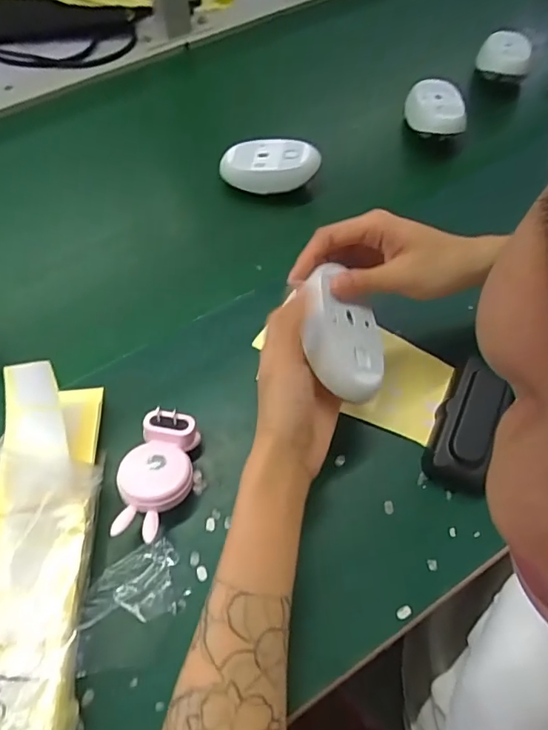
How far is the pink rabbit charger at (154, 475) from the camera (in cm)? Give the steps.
Edge pixels: (174, 410), (148, 544)
True size ≈ 10.1 cm
Size in pixels = √((174 - 148)² + (544 - 410)²) = 136 px
Focal length ≈ 510 px
Depth = focal length · true size / size in pixels = 510 · 10.1 / 136 = 37.9 cm
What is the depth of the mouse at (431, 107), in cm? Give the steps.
Edge pixels: (403, 107), (465, 107)
True size ≈ 7.0 cm
Size in pixels = 465 - 403 = 62 px
Depth = focal length · true size / size in pixels = 510 · 7.0 / 62 = 57.6 cm
